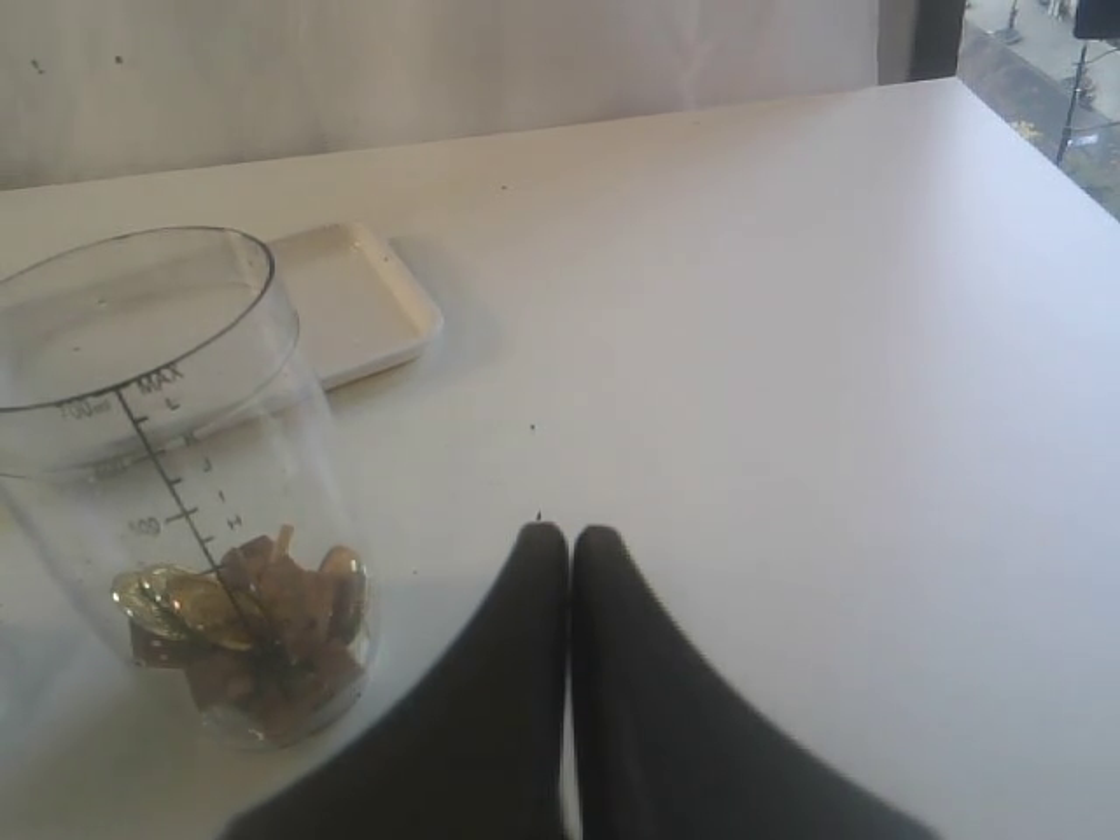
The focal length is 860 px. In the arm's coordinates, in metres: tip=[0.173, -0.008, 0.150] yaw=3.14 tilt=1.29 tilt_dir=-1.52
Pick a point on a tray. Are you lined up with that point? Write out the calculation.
Tray: pixel (361, 298)
Where the gripper would land if lowered vertically: below the image
Error right in the image ~ -0.145 m
Error up in the image ~ 0.377 m
Image right, in the arm's axes = (cos(yaw), sin(yaw)) = (cos(3.14), sin(3.14)) = (-1.000, 0.002)
Image up, in the arm's axes = (-sin(yaw), cos(yaw)) = (-0.002, -1.000)
Move = error right * image right + error up * image up = -0.145 * (-1.000, 0.002) + 0.377 * (-0.002, -1.000) = (0.144, -0.377) m
Target = tip + move = (0.173, -0.008) + (0.144, -0.377) = (0.317, -0.385) m
Distance to move = sqrt(0.144**2 + (-0.377)**2) = 0.404 m
Lined up (within 0.02 m)? 0.404 >= 0.02, so no
